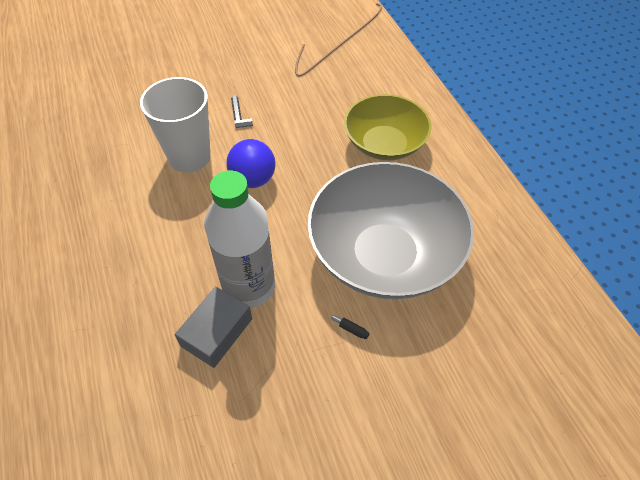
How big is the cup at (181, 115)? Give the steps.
True size: about 10.9 cm
Endpoints: (163, 79), (206, 164)
Size in pixels = sqrt((206 - 163)^2 + (164 - 79)^2) = 95 px
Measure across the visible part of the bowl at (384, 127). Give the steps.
True size: about 10.4 cm
Endpoints: (345, 127), (430, 127)
Size in pixels = 430 - 345 = 85 px
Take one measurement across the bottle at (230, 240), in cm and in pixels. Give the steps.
True size: about 5.2 cm
Endpoints: (210, 246), (268, 231)
Size in pixels = sqrt((268 - 210)^2 + (246 - 231)^2) = 60 px
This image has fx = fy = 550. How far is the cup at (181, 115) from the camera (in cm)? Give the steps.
Distance from the camera = focal length * true size / size in pixels = 550 * 10.9 / 95 = 63.1 cm
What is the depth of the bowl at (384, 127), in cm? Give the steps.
Distance from the camera = focal length * true size / size in pixels = 550 * 10.4 / 85 = 67.3 cm
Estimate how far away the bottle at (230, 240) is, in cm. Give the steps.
Distance from the camera = focal length * true size / size in pixels = 550 * 5.2 / 60 = 47.7 cm
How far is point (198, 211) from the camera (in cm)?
63.8
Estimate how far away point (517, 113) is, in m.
2.03
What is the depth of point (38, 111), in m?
0.73
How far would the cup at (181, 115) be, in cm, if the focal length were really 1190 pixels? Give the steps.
Distance from the camera = focal length * true size / size in pixels = 1190 * 10.9 / 95 = 136.5 cm
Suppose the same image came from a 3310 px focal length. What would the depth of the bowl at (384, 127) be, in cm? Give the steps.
Distance from the camera = focal length * true size / size in pixels = 3310 * 10.4 / 85 = 405.0 cm
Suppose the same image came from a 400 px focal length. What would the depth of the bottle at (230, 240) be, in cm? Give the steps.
Distance from the camera = focal length * true size / size in pixels = 400 * 5.2 / 60 = 34.7 cm
